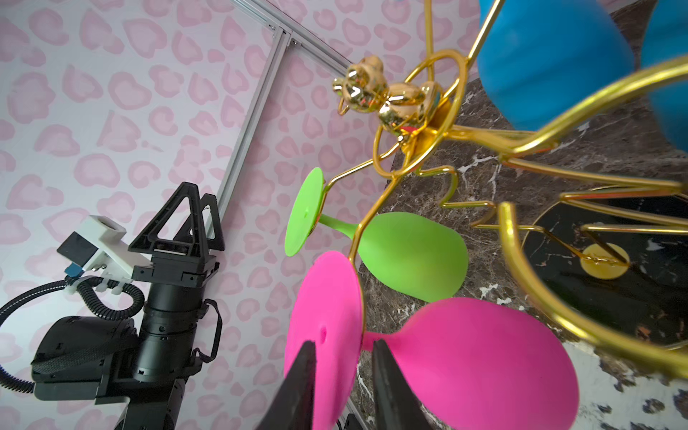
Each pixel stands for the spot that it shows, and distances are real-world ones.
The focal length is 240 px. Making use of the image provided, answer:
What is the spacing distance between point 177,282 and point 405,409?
10.51 inches

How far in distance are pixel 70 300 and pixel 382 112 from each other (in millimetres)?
719

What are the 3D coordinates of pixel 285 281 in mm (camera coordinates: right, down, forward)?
(-157, 170, 672)

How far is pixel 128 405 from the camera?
0.251 m

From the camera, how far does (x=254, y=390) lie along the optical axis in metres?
0.654

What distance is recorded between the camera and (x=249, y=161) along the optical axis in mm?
615

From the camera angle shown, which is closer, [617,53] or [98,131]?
[617,53]

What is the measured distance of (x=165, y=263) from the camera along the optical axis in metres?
0.235

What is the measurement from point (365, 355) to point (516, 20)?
57.1 centimetres

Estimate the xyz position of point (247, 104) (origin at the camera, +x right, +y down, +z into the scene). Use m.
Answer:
(-0.236, -0.262, 0.601)

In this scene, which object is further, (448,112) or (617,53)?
(617,53)

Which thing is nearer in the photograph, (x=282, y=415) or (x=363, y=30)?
(x=282, y=415)

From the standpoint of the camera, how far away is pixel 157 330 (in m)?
0.262

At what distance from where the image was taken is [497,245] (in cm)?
36.4

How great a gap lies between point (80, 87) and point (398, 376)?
0.735 metres

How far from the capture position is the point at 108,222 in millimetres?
276

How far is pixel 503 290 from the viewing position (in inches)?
13.30
